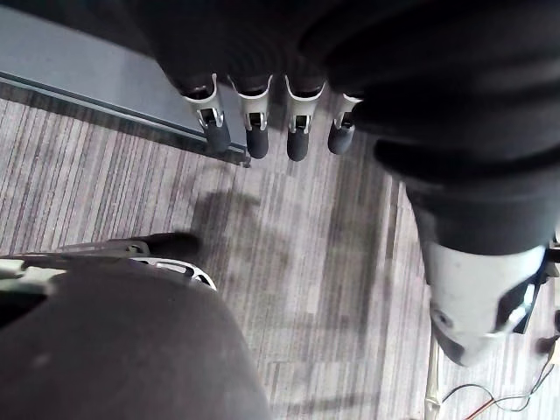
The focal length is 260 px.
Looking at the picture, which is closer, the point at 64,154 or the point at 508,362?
the point at 64,154

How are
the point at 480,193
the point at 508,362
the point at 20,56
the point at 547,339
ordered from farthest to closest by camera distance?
the point at 547,339 > the point at 508,362 > the point at 20,56 > the point at 480,193

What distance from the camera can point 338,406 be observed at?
693 mm

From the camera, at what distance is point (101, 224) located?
20.52 inches

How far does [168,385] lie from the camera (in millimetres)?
77

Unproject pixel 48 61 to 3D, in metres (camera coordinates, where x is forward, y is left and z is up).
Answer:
(0.382, 0.347, 0.227)

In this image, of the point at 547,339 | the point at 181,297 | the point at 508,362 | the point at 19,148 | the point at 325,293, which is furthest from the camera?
the point at 547,339

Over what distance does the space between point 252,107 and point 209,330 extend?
0.357ft

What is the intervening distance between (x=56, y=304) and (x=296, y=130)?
0.445ft

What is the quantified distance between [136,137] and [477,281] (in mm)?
620

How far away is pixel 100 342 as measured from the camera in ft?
0.261

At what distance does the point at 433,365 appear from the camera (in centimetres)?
62.3

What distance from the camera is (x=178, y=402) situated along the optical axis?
0.075m

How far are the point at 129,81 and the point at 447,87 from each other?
50.0 cm

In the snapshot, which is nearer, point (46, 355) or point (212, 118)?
point (46, 355)

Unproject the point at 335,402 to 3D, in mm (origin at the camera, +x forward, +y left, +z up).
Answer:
(691, -123, -477)

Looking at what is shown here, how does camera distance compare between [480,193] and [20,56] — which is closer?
[480,193]

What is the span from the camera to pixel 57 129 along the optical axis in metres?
0.500

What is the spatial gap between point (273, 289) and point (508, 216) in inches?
23.91

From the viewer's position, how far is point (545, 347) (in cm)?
103.7

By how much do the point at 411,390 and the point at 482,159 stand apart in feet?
3.094

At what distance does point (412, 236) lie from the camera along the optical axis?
0.807 metres

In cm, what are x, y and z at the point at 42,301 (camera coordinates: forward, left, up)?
(9.2, 8.5, -2.9)
